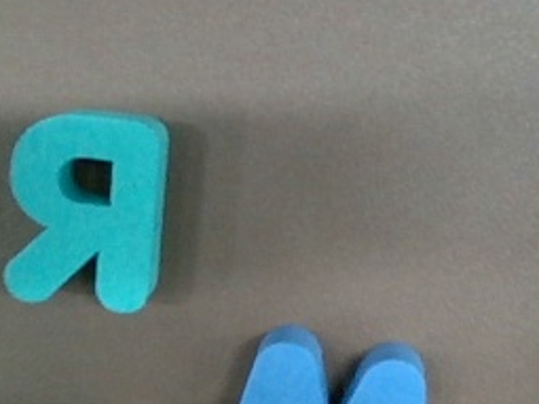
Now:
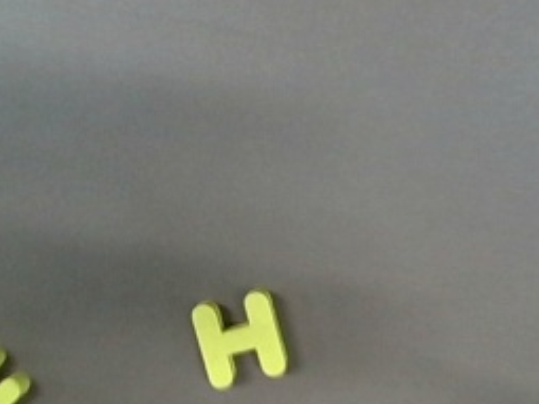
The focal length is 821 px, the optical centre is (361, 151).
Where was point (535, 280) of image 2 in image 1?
out of view
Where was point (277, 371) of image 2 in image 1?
out of view
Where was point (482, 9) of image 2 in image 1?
out of view
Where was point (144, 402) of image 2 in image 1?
out of view
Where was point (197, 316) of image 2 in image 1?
out of view
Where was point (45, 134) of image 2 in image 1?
out of view
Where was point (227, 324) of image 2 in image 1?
out of view
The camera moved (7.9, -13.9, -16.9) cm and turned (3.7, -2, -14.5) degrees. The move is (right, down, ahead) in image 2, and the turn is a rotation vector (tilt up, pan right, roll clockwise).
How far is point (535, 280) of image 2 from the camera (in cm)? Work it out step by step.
Match in image 1: out of view, so can't triangulate
Depth: about 29.7 cm
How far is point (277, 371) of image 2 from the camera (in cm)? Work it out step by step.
Match in image 1: out of view, so can't triangulate
Depth: about 29.9 cm
